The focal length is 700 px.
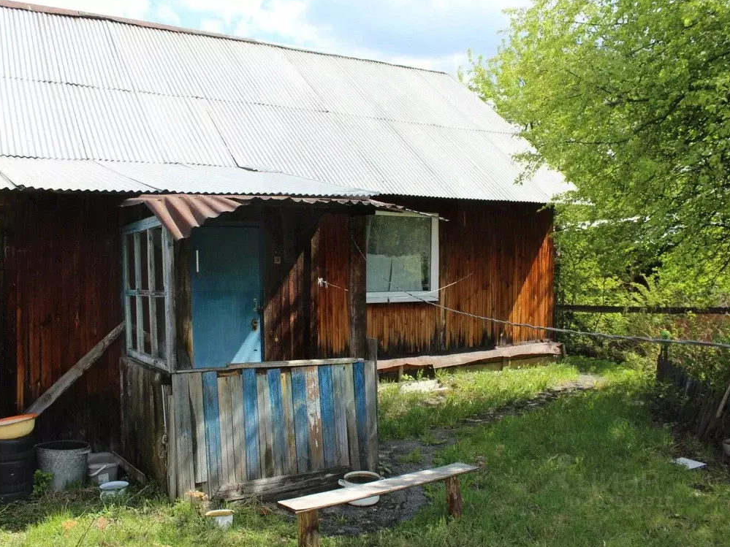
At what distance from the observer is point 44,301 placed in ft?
22.2

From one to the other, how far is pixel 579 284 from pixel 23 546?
1157cm

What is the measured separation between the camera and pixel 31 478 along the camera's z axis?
19.3ft

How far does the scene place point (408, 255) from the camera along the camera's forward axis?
34.9 feet

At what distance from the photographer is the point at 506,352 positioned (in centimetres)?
1162

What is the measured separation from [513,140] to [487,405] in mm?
5999

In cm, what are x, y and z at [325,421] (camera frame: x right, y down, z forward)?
(-33, 125, 594)

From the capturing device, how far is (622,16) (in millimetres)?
7776

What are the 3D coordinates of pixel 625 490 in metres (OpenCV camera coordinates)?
(2.16, 1.80, 5.84)

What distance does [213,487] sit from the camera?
5.43m

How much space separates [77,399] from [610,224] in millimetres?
6248

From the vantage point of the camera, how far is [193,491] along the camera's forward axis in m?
5.31

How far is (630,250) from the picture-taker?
852 centimetres

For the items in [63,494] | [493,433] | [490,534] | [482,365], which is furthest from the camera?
[482,365]

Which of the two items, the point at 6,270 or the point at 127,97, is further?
the point at 127,97

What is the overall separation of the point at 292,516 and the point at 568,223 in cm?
686

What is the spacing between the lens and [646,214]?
7824 mm

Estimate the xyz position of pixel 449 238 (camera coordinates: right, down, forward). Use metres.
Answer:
(1.32, -0.55, 11.04)

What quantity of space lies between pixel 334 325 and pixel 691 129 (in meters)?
5.05

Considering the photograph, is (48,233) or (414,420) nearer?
(48,233)

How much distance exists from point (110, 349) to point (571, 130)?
5799 mm

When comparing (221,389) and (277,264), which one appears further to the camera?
(277,264)

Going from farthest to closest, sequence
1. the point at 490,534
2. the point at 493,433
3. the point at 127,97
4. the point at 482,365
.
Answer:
the point at 482,365 > the point at 127,97 > the point at 493,433 > the point at 490,534
